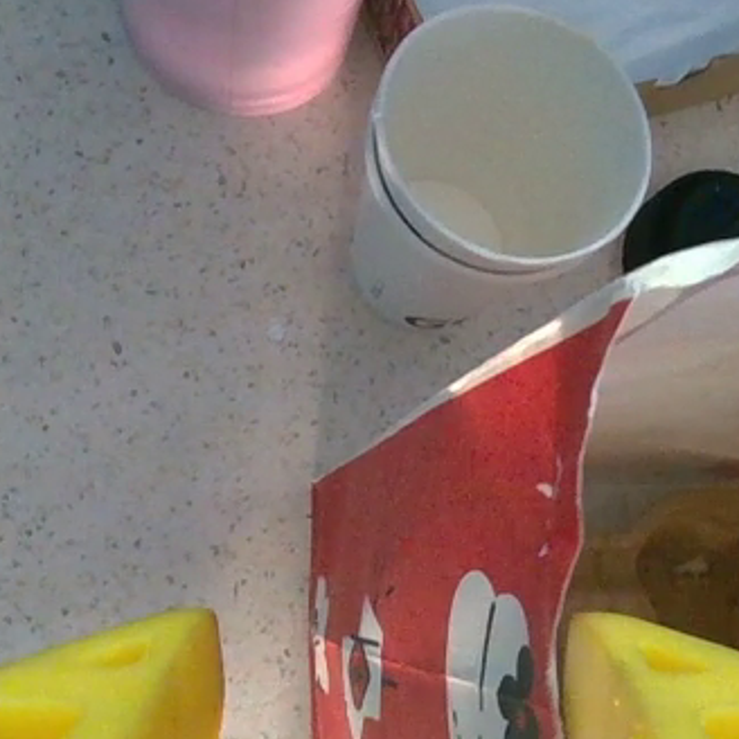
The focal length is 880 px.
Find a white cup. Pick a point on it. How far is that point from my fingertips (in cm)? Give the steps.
Where the fingertips would meet: pixel (392, 659), depth ~ 9.3 cm
White cup: pixel (508, 140), depth ~ 32.5 cm
Ahead = object depth - fingertip depth = 32.5 - 9.3 = 23.2 cm
Right of the fingertips ~ 4.6 cm
Down from the fingertips ~ -10.7 cm
Distance = sqrt(ahead**2 + right**2 + down**2) = sqrt(23.2**2 + 4.6**2 + (-10.7)**2) = 26.0 cm
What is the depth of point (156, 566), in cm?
33.4
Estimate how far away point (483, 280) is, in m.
0.274
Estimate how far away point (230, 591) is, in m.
0.337
